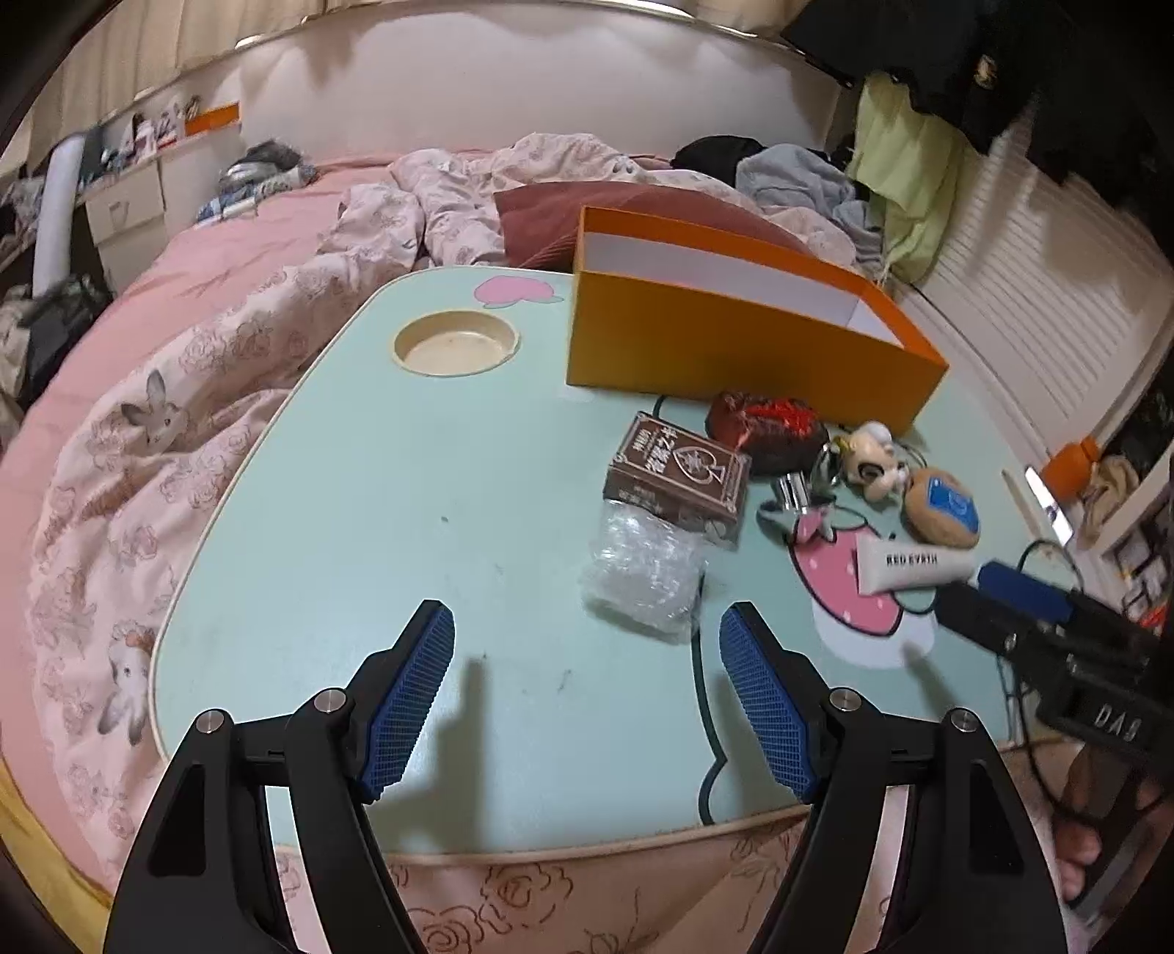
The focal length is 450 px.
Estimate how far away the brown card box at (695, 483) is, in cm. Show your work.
Real size ≈ 5.5 cm
Opposite edges: (616, 453), (744, 502)
Size in pixels = sqrt((744 - 616)^2 + (502 - 453)^2) = 137 px
Distance = focal length * real size / size in pixels = 450 * 5.5 / 137 = 18.1 cm
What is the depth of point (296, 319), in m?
0.317
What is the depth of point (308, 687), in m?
0.120
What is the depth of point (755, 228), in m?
0.342
